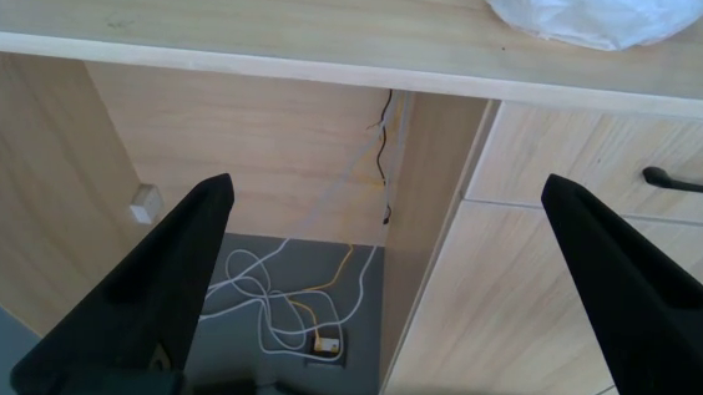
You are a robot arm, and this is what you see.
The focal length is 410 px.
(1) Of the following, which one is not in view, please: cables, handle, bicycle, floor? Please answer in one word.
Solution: Bicycle
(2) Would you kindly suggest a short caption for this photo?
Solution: Tangled cables beneath a wooden desk
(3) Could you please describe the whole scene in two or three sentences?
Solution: The view looks down at a pale wooden desk or counter with an open space beneath it and a panel with a black handle on the right. White and yellow cables lie in a tangle on the grey floor, and a white, crinkled item rests on top of the surface. Two black gripper fingers reach in from the left and right edges.
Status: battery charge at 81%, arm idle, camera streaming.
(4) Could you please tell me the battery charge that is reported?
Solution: 81%
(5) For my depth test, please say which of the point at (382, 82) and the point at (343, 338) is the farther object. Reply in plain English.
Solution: From the camera's viewpoint, the farther of the point at (382, 82) and the point at (343, 338) is the point at (343, 338).
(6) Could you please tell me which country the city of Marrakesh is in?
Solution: Morocco
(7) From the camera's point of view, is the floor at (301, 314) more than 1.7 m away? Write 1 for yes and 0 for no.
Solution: 0
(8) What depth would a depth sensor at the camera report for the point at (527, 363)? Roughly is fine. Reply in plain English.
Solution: The camera is separated from the point at (527, 363) by 0.79 m.
